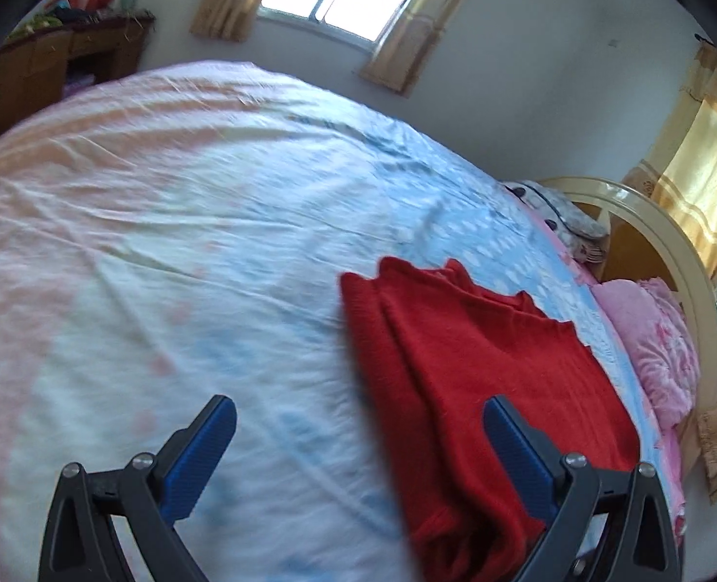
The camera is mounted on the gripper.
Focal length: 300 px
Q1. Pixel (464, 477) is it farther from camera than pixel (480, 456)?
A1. no

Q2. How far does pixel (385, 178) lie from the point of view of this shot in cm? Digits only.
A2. 43.2

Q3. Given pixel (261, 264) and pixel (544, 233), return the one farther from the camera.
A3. pixel (544, 233)

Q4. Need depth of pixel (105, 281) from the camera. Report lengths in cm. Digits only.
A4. 12.3

